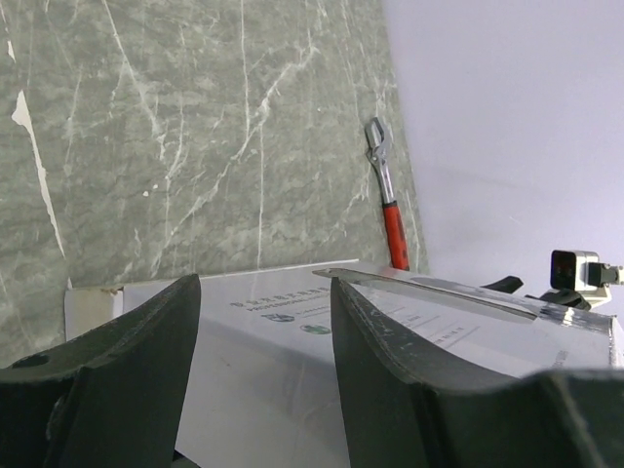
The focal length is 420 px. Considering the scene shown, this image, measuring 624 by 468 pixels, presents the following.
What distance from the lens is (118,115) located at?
28.9cm

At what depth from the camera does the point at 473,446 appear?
4.8 cm

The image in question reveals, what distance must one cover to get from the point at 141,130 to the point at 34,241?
11.3 cm

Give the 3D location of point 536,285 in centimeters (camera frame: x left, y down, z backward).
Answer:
(-36.0, 8.2, -70.0)

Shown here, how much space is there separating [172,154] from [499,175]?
560mm

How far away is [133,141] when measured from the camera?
0.972 feet

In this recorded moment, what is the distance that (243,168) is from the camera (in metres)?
0.389

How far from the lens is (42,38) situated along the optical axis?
250 mm

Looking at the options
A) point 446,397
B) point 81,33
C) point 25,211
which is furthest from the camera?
point 81,33

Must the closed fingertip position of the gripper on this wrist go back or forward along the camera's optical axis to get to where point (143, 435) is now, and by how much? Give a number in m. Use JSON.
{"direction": "back", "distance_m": 0.061}

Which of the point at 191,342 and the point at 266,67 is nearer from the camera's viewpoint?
the point at 191,342

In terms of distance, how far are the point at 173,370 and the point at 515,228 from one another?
2.285 ft

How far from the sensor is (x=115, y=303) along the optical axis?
231 mm

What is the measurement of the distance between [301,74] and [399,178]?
269 mm

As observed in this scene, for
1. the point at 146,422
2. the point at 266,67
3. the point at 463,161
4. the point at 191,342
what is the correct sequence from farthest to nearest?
the point at 463,161
the point at 266,67
the point at 191,342
the point at 146,422

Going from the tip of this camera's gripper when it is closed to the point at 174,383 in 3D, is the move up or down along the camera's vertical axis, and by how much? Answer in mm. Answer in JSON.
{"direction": "down", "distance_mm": 22}

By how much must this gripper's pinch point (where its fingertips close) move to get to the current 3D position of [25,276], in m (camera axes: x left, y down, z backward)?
(0.148, 0.006, -0.080)

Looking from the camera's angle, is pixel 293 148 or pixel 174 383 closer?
pixel 174 383

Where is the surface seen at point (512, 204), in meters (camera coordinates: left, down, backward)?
(-0.320, -0.048, -0.698)

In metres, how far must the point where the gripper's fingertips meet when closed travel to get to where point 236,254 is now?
0.227

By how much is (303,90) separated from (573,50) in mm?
415

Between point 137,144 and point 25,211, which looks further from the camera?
point 137,144

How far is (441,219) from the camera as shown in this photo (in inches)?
30.13

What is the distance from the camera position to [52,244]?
0.796ft

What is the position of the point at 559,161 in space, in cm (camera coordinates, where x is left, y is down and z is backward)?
(-36.8, -10.9, -65.4)

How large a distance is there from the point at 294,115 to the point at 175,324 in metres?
0.387

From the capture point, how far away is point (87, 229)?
261 millimetres
